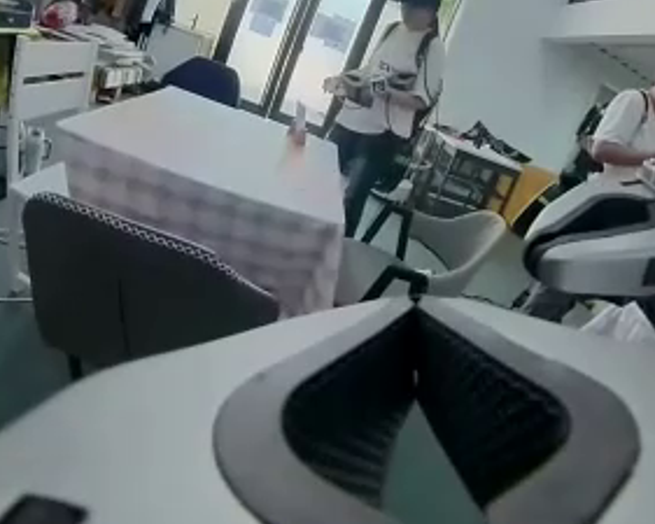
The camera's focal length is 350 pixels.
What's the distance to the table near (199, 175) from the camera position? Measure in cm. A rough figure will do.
The table near (199, 175) sits about 77 centimetres away.
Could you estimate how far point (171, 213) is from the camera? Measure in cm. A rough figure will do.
It's roughly 80 centimetres from the lens.
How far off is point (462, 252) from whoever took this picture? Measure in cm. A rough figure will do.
Around 124 centimetres.
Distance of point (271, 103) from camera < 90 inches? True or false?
false
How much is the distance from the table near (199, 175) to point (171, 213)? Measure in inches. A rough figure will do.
About 4 inches, straight-line.
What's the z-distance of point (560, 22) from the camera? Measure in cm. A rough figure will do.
Looks like 289 centimetres.
